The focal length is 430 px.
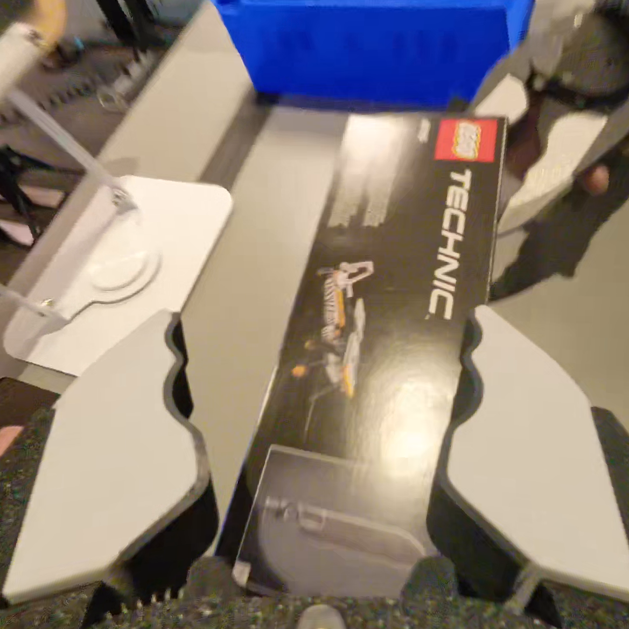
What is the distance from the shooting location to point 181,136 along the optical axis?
1.711 ft

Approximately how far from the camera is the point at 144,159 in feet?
1.69

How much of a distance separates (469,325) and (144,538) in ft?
0.29

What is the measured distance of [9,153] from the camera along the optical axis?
1.48m

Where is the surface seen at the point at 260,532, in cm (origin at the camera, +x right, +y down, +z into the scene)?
(-2.0, 8.3, 15.9)

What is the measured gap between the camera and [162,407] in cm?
8.7

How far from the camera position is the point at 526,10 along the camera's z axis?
1.438ft

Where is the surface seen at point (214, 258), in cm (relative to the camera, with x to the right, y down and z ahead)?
(-9.6, -5.1, 42.3)

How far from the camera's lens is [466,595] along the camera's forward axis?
0.08 m

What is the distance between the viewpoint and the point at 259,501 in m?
0.17

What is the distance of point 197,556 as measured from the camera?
0.238 ft

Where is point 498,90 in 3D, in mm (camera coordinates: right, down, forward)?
(128, -153, 307)

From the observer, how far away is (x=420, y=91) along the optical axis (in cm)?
45.6
